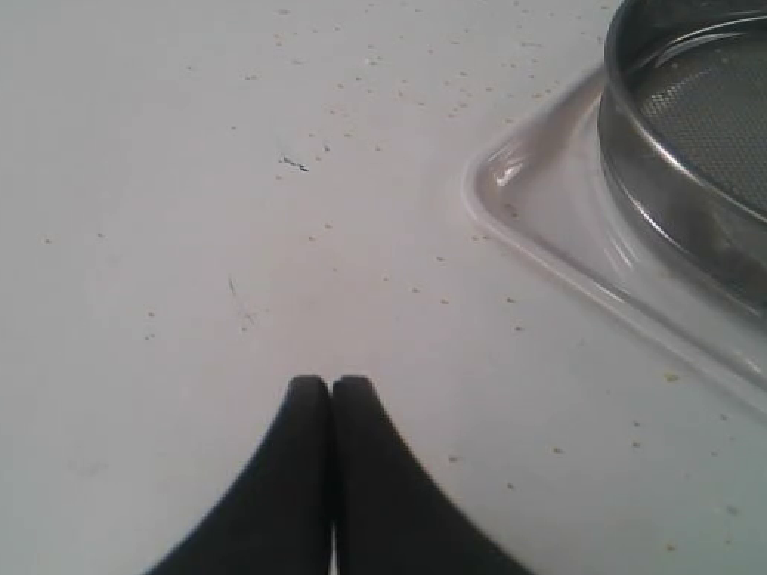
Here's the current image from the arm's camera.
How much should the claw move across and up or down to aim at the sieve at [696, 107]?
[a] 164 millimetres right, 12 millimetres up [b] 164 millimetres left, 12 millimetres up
a
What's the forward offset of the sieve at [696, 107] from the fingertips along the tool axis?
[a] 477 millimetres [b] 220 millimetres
b
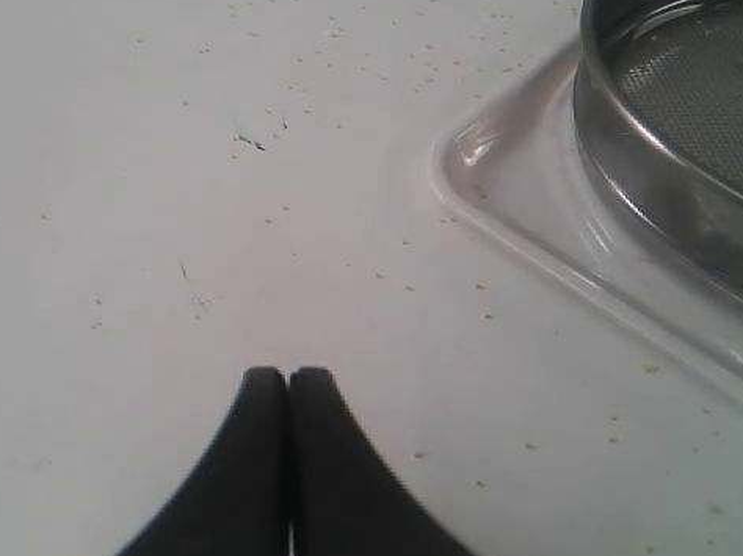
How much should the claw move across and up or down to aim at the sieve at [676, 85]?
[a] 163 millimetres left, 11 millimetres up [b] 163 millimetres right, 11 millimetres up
b
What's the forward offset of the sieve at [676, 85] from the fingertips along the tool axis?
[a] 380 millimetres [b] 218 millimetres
b
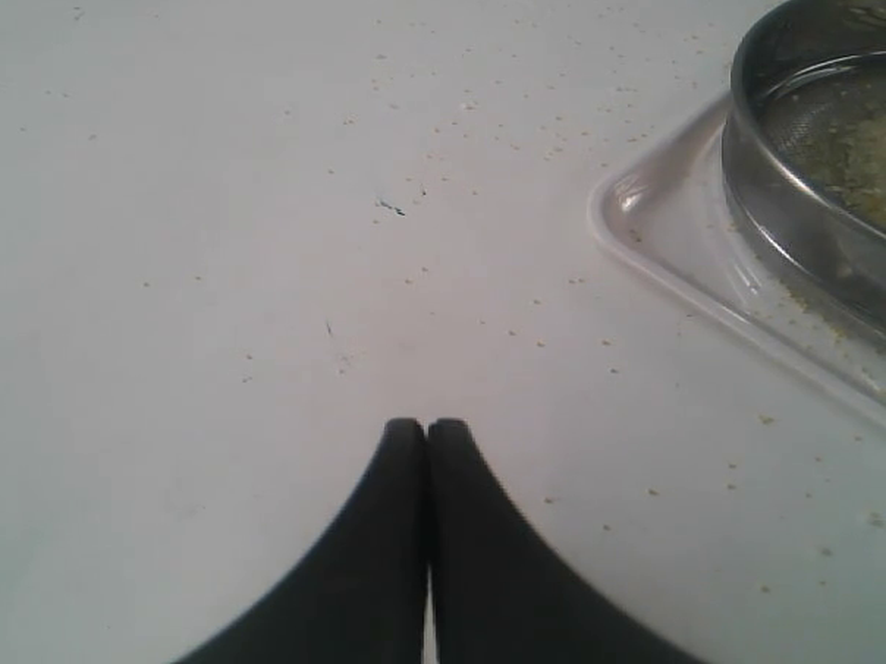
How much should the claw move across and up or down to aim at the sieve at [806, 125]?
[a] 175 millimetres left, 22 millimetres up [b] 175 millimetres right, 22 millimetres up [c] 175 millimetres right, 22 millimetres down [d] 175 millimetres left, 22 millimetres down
b
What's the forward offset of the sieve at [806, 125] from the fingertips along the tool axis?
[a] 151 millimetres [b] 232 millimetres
b
